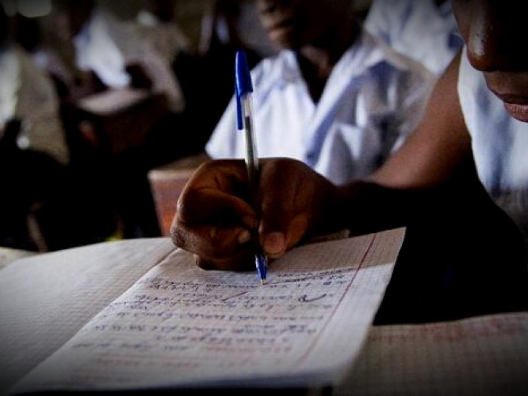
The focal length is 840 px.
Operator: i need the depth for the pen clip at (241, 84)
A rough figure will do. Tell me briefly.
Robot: Approximately 572 mm.
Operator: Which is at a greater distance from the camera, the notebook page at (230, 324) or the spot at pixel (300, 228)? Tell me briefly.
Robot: The spot at pixel (300, 228) is farther.
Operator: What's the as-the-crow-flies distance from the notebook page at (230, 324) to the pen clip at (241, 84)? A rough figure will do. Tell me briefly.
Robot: About 170 mm apart.
